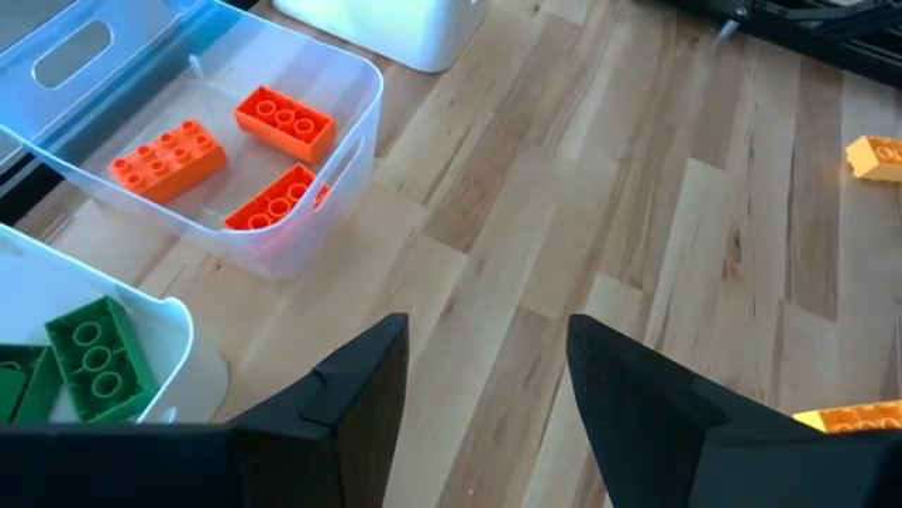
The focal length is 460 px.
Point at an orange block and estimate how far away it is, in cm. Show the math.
Pixel: (171, 162)
Edge pixels: (154, 139), (183, 191)
Span in pixels = sqrt((183 - 154)**2 + (191 - 139)**2) = 60 px
Real span ~ 3.9 cm
Distance from the camera = focal length * real span / span in pixels = 460 * 3.9 / 60 = 29.9 cm
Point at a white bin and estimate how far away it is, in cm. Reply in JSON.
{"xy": [51, 284], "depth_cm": 27.6}
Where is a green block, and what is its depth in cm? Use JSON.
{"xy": [104, 367], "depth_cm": 23.8}
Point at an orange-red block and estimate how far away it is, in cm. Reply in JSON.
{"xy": [261, 212], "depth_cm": 29.9}
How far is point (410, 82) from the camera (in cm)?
39.2
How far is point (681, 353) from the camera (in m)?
0.307
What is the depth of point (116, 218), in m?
0.306
